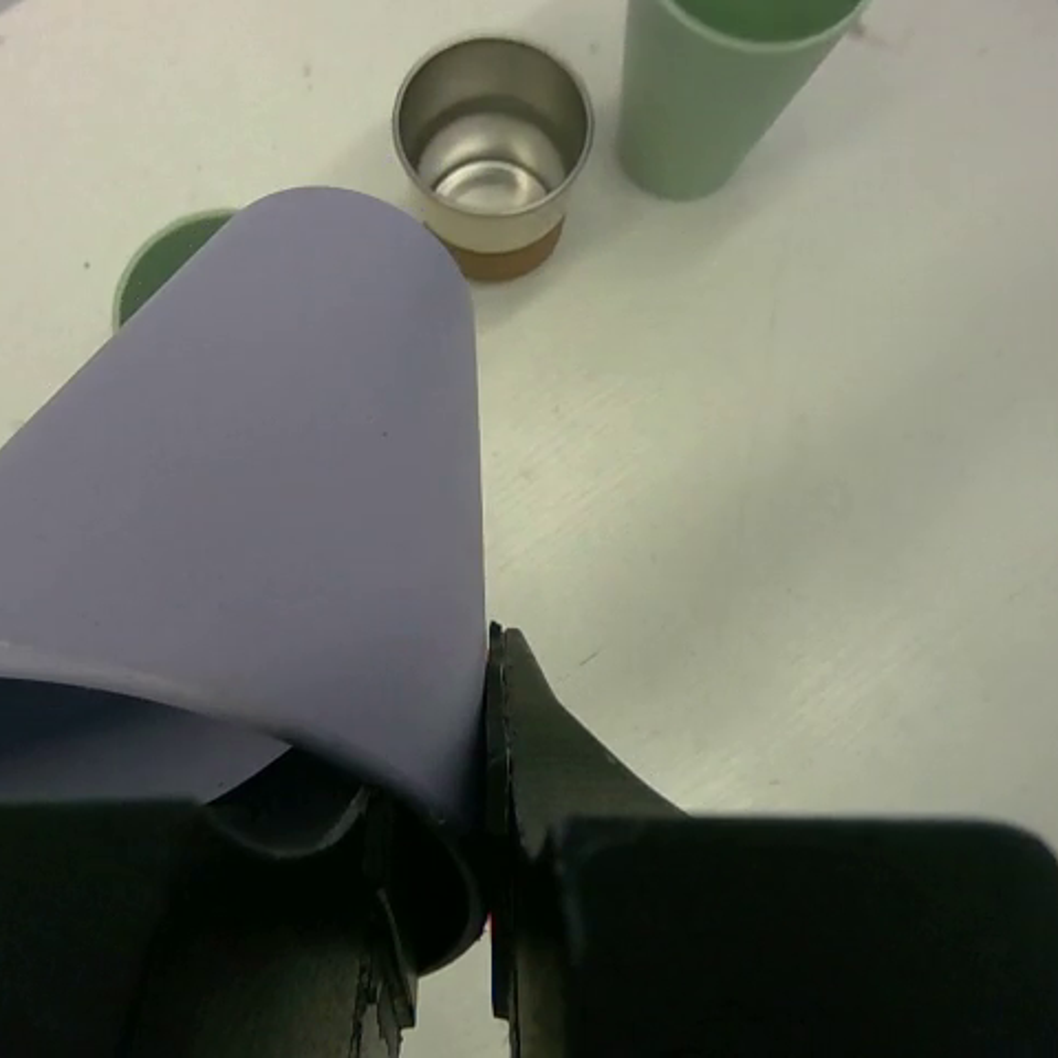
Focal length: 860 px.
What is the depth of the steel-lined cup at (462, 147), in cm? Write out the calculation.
True span ≈ 7.7 cm
Edges: (392, 122), (569, 185)
Span in the image = √((569 − 392)² + (185 − 122)²) = 188 px
Distance = focal length × true span ÷ span in the image = 860 × 7.7 ÷ 188 = 35.2 cm
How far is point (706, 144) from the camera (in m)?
0.358
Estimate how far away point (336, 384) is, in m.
0.122
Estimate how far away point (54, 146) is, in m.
0.407
